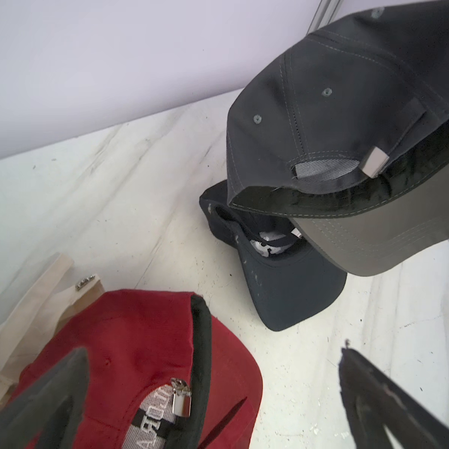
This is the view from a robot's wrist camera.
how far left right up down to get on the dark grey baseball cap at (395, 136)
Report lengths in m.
0.134 meters to the right; 0.056 meters up
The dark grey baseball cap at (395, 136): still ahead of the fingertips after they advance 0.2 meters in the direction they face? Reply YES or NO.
NO
